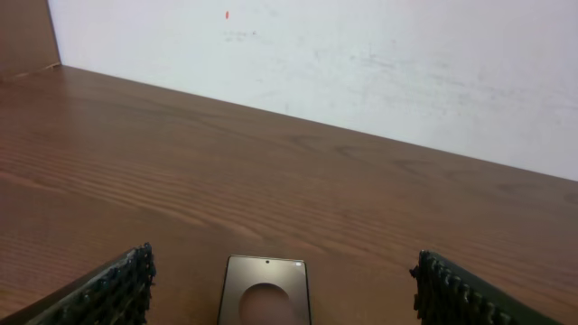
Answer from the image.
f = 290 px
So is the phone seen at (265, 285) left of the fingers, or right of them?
I'd say left.
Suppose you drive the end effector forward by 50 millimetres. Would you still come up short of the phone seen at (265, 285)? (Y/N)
Y
